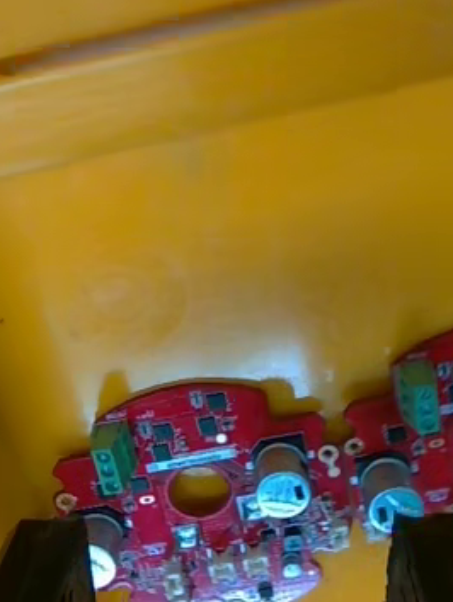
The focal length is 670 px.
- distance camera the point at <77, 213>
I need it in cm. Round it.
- ~18cm
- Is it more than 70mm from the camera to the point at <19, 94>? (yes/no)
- yes
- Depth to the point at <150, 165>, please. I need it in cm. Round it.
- ~17cm
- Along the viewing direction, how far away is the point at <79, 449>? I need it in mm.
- ~219mm
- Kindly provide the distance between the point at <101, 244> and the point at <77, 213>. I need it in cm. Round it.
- ~1cm
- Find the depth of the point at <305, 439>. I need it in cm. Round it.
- ~21cm
